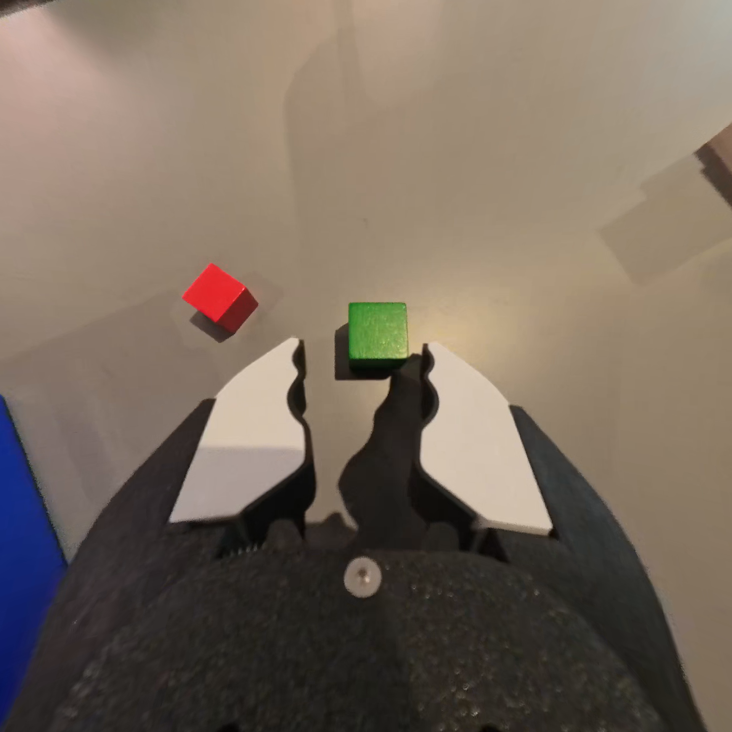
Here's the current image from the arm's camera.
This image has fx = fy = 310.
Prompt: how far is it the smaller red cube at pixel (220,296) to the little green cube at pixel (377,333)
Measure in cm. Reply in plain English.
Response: They're about 7.0 cm apart.

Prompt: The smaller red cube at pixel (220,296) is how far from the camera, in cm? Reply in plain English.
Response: About 13.3 cm from the camera.

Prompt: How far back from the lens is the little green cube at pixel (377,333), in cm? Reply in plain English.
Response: Around 12.8 cm.

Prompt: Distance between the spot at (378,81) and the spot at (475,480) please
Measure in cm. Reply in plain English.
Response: Roughly 22.7 cm.

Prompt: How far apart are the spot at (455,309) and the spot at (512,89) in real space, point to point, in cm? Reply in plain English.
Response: Approximately 14.8 cm.

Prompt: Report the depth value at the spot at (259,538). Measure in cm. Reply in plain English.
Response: The spot at (259,538) sits about 6.5 cm away.

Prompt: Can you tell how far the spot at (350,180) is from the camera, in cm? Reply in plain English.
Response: About 17.0 cm.

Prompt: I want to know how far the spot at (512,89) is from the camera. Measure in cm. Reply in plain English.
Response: It's about 18.7 cm away.

